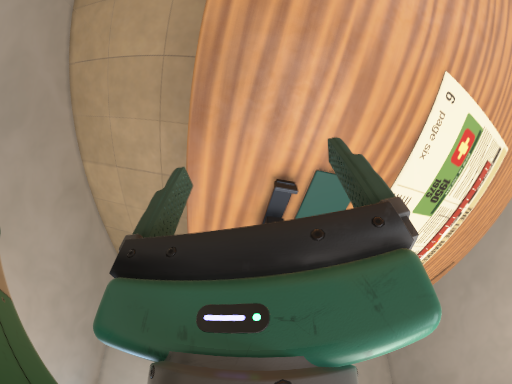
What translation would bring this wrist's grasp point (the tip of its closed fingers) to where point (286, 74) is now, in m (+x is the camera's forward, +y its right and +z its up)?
(0.168, 0.055, 0.190)

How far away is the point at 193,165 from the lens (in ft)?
1.44

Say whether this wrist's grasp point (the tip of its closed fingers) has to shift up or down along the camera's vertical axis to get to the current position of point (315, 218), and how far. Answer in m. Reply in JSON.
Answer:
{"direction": "down", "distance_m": 0.031}

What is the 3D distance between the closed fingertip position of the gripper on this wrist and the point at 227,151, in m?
0.28

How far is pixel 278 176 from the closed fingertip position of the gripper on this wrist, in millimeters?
309

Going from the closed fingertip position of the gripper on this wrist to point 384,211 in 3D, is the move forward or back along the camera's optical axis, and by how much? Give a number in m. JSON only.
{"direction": "back", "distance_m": 0.093}

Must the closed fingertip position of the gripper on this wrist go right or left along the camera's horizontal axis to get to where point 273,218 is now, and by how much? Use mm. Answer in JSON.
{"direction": "right", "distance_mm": 42}

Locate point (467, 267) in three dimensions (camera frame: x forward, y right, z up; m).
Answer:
(1.276, 2.437, -0.870)

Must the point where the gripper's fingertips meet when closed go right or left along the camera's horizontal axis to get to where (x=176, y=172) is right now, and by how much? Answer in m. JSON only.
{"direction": "left", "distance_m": 0.060}

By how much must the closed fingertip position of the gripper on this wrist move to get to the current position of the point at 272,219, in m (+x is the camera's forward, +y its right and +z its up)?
(0.323, 0.039, -0.087)

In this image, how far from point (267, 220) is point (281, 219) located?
0.04m

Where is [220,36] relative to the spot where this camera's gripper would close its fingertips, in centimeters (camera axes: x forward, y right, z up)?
(12.4, -6.2, 24.8)

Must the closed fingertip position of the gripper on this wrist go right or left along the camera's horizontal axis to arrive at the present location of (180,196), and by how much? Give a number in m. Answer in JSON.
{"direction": "left", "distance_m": 0.054}

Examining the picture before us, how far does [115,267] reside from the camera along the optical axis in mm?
64

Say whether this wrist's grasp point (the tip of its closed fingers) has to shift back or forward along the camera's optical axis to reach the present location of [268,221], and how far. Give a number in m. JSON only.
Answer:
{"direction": "forward", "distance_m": 0.315}

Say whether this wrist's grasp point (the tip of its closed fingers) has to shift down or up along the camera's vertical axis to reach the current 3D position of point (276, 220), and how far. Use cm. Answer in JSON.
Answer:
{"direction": "down", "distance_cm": 9.0}

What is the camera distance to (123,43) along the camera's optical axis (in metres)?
0.76

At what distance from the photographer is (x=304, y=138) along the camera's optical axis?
15.65 inches
